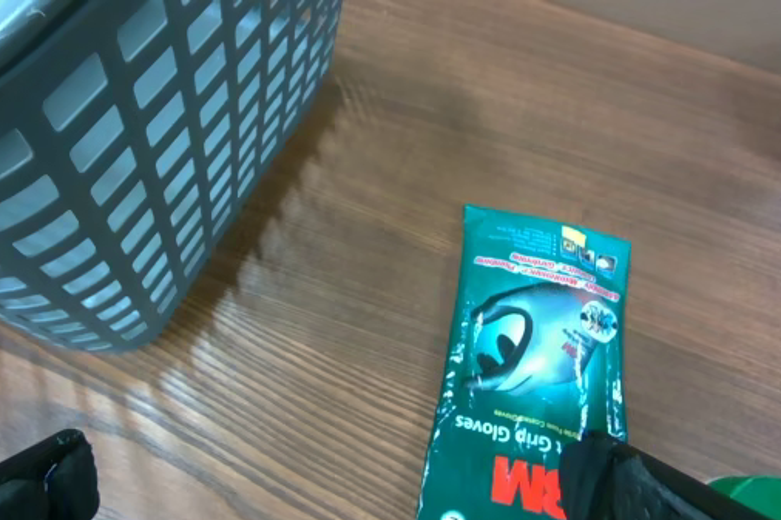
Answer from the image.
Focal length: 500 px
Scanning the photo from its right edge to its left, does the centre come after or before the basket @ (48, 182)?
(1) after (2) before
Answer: (2) before
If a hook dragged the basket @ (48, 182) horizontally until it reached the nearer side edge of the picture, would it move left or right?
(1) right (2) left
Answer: (2) left
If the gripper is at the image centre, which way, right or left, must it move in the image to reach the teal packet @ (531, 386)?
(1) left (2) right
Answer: (2) right
